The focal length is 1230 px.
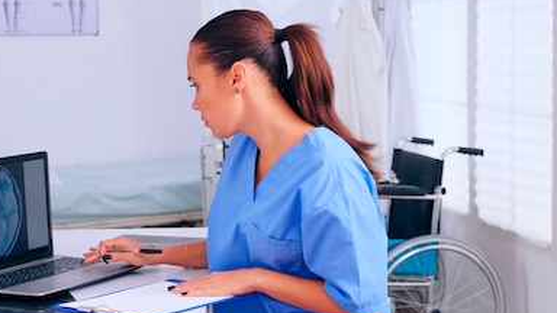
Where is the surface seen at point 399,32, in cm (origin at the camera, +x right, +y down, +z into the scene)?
(45, -46, 453)

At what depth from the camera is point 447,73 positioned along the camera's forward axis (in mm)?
4473

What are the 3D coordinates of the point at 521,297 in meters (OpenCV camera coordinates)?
(0.77, 0.45, 3.88)

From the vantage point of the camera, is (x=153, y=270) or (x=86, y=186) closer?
(x=153, y=270)

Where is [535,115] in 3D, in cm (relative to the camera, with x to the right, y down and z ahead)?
(79, -13, 375)

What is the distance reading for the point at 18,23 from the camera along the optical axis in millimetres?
5208

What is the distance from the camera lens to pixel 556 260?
3630 millimetres

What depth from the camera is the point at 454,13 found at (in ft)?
14.4

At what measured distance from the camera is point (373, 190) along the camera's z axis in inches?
87.1

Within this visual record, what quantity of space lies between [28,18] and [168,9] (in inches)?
23.8

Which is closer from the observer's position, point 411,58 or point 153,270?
point 153,270

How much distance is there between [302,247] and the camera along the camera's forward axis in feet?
6.97

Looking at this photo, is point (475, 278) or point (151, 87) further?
point (151, 87)

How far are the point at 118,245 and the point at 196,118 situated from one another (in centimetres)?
308

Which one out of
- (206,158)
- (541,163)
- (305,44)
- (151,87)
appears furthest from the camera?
(151,87)

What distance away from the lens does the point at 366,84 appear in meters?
4.17

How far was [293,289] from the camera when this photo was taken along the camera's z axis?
2061 millimetres

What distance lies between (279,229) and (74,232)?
2.77ft

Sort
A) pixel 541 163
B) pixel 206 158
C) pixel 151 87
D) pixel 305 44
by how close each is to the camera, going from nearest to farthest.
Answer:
pixel 305 44 → pixel 541 163 → pixel 206 158 → pixel 151 87

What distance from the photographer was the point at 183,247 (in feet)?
8.02

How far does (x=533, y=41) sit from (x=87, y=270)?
6.17ft

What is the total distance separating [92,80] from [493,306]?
214 cm

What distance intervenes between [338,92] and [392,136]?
42cm
